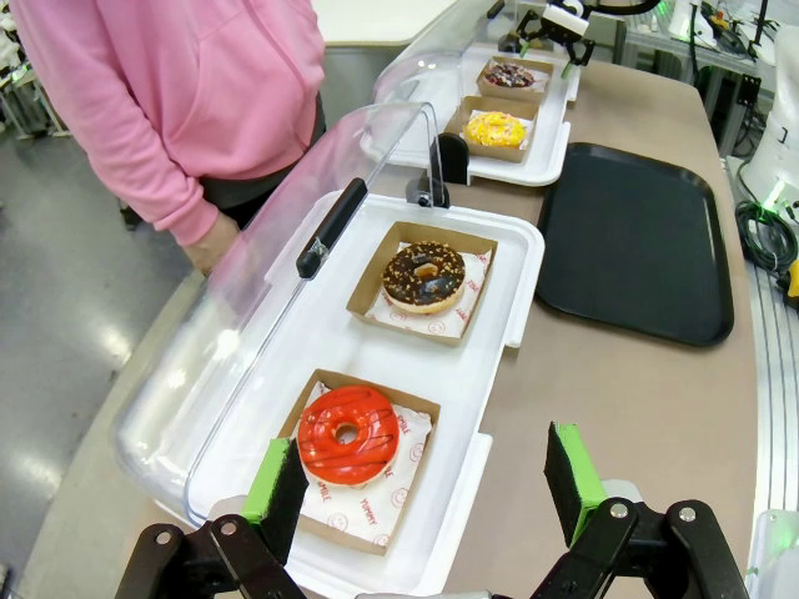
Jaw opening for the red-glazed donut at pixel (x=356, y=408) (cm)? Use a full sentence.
Edge to edge, the red-glazed donut at pixel (x=356, y=408) spans 9.1 cm.
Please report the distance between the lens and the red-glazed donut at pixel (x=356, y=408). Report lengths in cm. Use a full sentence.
From where the picture was taken, the red-glazed donut at pixel (x=356, y=408) is about 39.9 cm away.
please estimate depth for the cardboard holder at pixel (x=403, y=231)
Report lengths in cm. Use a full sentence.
The cardboard holder at pixel (x=403, y=231) lies at roughly 54.3 cm from the camera.
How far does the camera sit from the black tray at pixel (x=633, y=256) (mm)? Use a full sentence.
The camera is separated from the black tray at pixel (x=633, y=256) by 519 mm.
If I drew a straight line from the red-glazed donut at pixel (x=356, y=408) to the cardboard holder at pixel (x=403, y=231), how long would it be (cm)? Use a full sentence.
The distance of the red-glazed donut at pixel (x=356, y=408) from the cardboard holder at pixel (x=403, y=231) is about 24.1 cm.
